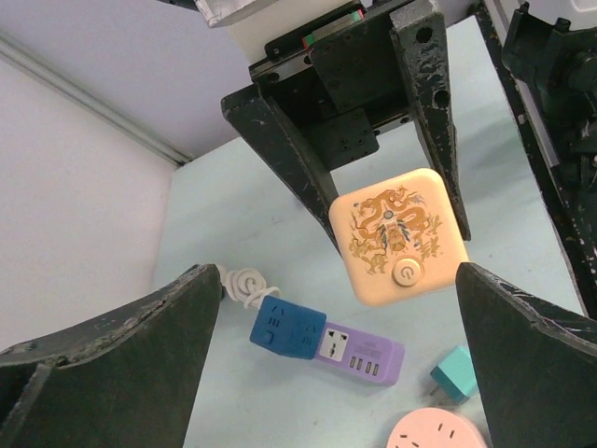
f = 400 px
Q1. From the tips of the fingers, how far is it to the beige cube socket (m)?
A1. About 0.050 m

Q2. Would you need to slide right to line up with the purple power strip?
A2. Yes

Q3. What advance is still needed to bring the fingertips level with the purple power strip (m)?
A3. About 0.097 m

